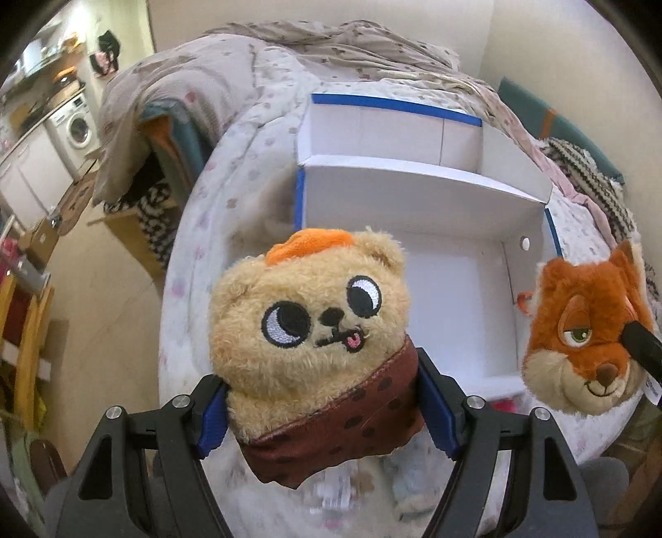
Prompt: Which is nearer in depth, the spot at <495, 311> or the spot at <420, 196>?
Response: spot at <420, 196>

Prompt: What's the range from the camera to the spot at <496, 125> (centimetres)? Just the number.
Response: 74.9

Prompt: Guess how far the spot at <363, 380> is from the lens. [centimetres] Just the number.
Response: 8.2

